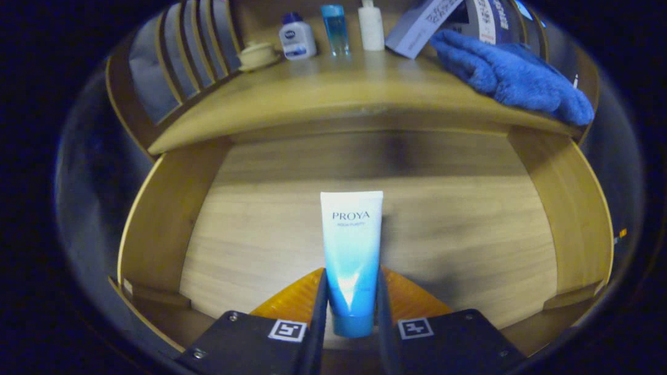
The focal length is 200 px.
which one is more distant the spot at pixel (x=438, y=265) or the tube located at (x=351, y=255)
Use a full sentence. Between the spot at pixel (x=438, y=265) and the tube located at (x=351, y=255), the more distant from the lens is the spot at pixel (x=438, y=265).
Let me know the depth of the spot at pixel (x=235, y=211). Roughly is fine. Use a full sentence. The picture puts the spot at pixel (x=235, y=211) at a depth of 24 centimeters.
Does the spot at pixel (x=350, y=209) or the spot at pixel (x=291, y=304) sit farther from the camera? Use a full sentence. Of the spot at pixel (x=350, y=209) and the spot at pixel (x=291, y=304), the camera is farther from the spot at pixel (x=350, y=209).
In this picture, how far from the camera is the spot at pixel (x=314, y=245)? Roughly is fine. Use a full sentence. The distance between the camera and the spot at pixel (x=314, y=245) comes out to 20 centimeters.
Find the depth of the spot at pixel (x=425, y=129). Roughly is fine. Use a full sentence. The distance between the lens and the spot at pixel (x=425, y=129) is 28 centimeters.
